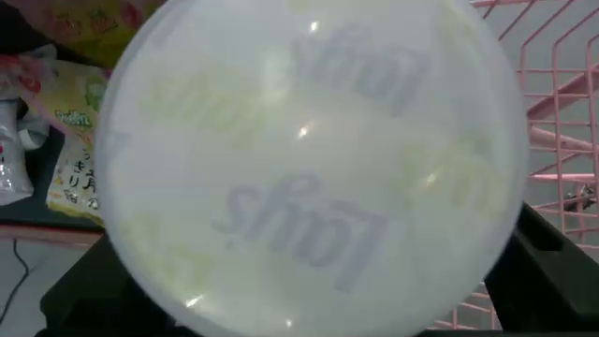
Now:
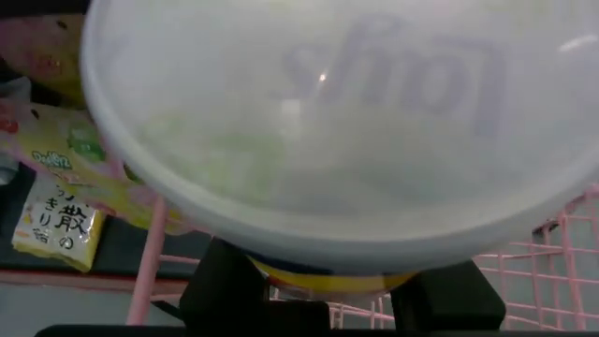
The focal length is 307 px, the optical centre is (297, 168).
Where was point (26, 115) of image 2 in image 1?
[48, 73]
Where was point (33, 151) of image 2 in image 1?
[56, 109]
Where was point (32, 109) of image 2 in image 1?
[53, 68]
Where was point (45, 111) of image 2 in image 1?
[64, 69]
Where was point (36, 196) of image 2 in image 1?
[65, 159]
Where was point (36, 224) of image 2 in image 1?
[66, 185]
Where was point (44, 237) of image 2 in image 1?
[74, 197]
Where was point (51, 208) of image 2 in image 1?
[79, 170]
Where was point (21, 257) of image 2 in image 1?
[53, 216]
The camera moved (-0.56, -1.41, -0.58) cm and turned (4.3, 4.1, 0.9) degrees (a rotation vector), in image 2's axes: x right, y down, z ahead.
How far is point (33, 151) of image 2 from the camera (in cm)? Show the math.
In image 1: (56, 109)
Lens distortion: small
Corrected for the turn = (56, 109) rotated by (-4.3, -4.1, -0.9) degrees = (21, 134)
Shift in y = 134 - 151 = -17 px
Pixels from centre = 134 - 168 = -34 px
Depth = (focal length * move down - pixels from centre * move ahead) / shift = (307 * (-1.41) - (-34) * (-0.58)) / (-17) = (-432.87 - 19.72) / (-17) = -452.59 / (-17) = 26.6 cm
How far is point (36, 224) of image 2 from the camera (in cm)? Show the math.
In image 1: (66, 185)
Lens distortion: small
Corrected for the turn = (66, 185) rotated by (-4.3, -4.1, -0.9) degrees = (28, 214)
Shift in y = 214 - 224 = -10 px
Pixels from centre = 214 - 168 = 46 px
Depth = (focal length * move down - pixels from centre * move ahead) / shift = (307 * (-1.41) - 46 * (-0.58)) / (-10) = (-432.87 - (-26.68)) / (-10) = -406.19 / (-10) = 40.6 cm
